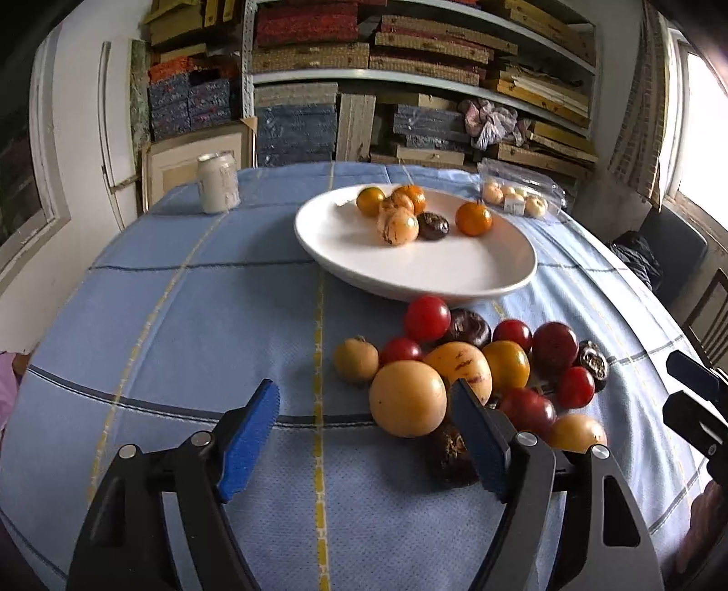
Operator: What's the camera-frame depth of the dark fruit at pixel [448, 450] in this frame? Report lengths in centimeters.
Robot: Somewhere near 12.3 centimeters.
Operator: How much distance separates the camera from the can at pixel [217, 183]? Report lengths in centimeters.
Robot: Roughly 33.1 centimeters.
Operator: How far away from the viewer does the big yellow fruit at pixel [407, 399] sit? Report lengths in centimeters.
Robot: I'd estimate 12.8 centimeters.
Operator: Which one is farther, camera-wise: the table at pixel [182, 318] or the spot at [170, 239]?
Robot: It's the spot at [170, 239].
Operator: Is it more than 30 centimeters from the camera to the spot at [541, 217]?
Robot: yep
